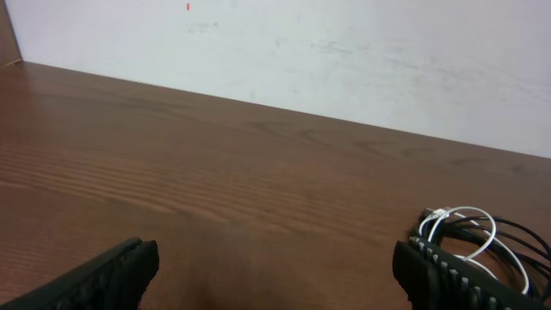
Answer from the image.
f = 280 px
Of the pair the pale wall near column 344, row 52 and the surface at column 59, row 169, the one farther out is the pale wall near column 344, row 52.
